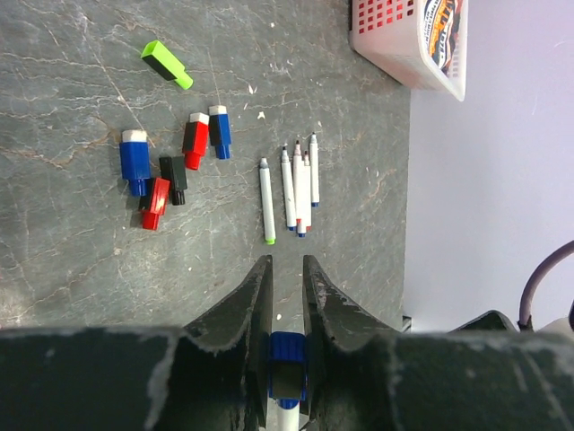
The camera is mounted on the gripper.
Which is the far one, pixel (294, 391) or pixel (235, 271)?
That would be pixel (235, 271).
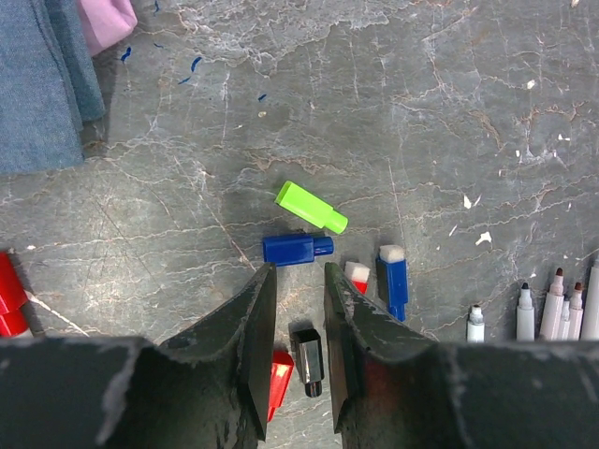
Which is the far one, pixel (142, 246) or pixel (468, 147)?
That would be pixel (468, 147).
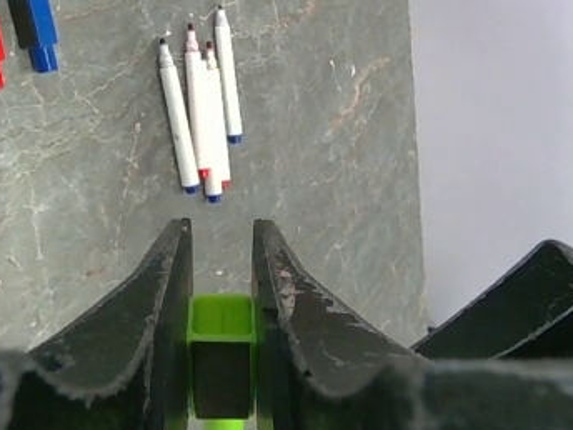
Which is the far one, pixel (212, 345) or pixel (298, 129)?
That would be pixel (298, 129).
